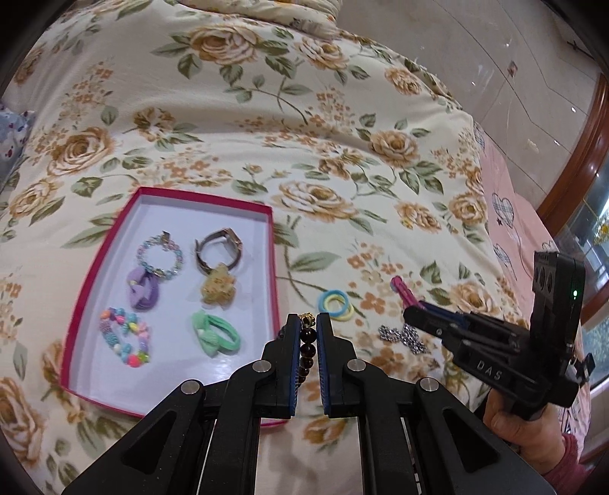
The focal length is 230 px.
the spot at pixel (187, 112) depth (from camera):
0.391 m
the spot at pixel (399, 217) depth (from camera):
0.493 m
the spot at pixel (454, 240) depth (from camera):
0.546 m
